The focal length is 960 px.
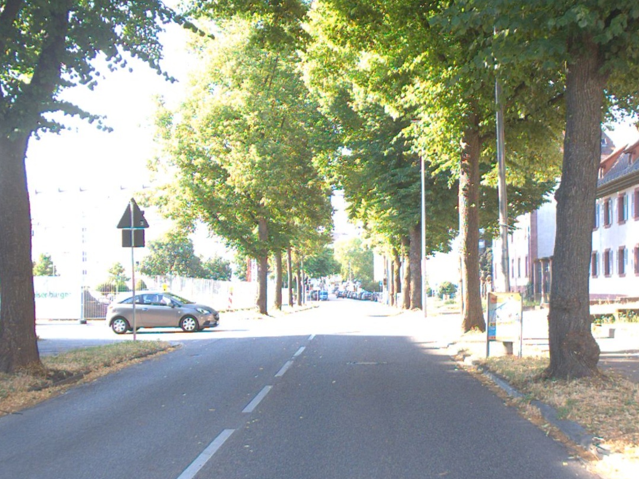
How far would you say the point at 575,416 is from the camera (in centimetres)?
997

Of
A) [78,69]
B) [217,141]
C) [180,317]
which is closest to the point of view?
[78,69]

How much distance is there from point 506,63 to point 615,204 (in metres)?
47.1

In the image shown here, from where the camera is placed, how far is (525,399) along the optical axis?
11732 millimetres

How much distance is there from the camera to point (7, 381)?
1481 centimetres

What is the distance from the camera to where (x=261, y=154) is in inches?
1869

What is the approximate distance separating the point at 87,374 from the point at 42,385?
217 cm

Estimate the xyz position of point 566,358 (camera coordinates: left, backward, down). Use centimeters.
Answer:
(-325, -1244, 149)

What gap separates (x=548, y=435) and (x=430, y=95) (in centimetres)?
1492

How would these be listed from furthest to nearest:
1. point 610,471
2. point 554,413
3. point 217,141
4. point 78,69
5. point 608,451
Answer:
1. point 217,141
2. point 78,69
3. point 554,413
4. point 608,451
5. point 610,471

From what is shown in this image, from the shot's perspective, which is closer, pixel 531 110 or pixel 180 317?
pixel 531 110

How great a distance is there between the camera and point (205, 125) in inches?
1908

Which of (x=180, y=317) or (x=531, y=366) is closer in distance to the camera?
(x=531, y=366)

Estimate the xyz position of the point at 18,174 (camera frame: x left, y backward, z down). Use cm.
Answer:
(481, -1578, -98)

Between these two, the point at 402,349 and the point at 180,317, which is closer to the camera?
the point at 402,349

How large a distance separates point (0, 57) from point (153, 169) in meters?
35.3

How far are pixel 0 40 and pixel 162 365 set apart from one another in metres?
7.17

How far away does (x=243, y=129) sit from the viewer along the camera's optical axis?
48.0 m

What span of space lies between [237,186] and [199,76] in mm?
6109

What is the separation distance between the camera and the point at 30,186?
16.0 meters

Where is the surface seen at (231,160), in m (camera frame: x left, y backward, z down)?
(4.24, -47.04, -3.61)

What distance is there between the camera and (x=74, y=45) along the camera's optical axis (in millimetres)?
16047

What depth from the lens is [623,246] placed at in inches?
2140
